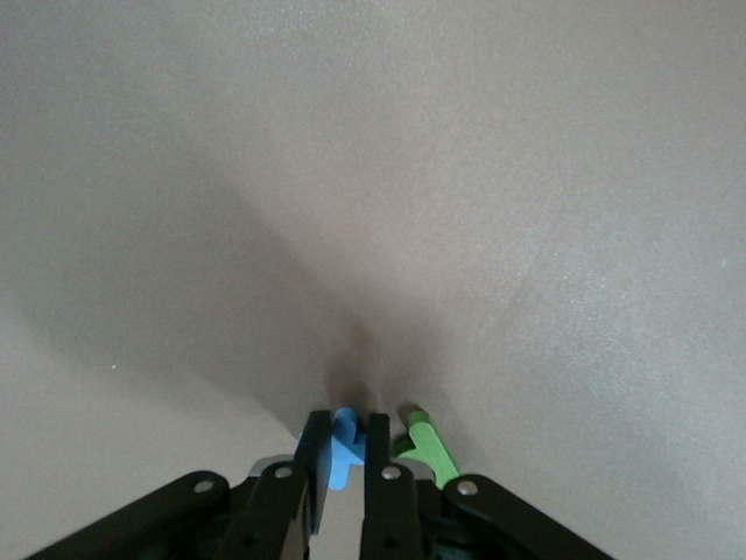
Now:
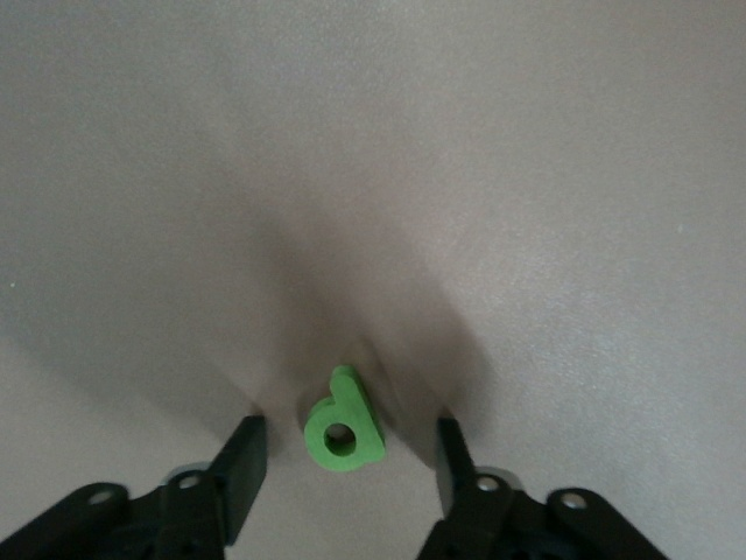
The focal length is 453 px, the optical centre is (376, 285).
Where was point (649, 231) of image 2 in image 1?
[693, 267]
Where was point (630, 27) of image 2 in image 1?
[664, 84]
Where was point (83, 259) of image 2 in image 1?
[171, 339]
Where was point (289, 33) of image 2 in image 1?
[343, 121]
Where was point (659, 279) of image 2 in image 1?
[705, 309]
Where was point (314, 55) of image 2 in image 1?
[367, 139]
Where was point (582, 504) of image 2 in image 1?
on the gripper
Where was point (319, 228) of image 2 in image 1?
[385, 293]
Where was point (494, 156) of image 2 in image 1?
[543, 214]
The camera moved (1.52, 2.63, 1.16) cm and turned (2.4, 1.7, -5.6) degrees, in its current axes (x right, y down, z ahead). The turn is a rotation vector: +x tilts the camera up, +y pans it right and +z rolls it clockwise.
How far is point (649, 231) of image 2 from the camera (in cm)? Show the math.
Same point in image 1: (693, 267)
Lens distortion: small
With the camera's turn undone = (693, 267) rotated by (-2.4, -1.7, 5.6) degrees = (673, 316)
Parallax in y = 316 - 231 = 85 px
Pixels from centre = 316 - 285 = 31 px
Depth = (focal length * move down - pixels from centre * move ahead) / parallax = (453 * 2.63 - 31 * 1.16) / 85 = (1191.39 - 35.96) / 85 = 1155.43 / 85 = 13.6 cm
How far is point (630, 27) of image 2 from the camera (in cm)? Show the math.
Same point in image 1: (664, 84)
Lens distortion: small
With the camera's turn undone = (664, 84) rotated by (-2.4, -1.7, 5.6) degrees = (658, 137)
Parallax in y = 137 - 27 = 110 px
Pixels from centre = 137 - 285 = -148 px
Depth = (focal length * move down - pixels from centre * move ahead) / parallax = (453 * 2.63 - (-148) * 1.16) / 110 = (1191.39 - (-171.68)) / 110 = 1363.07 / 110 = 12.4 cm
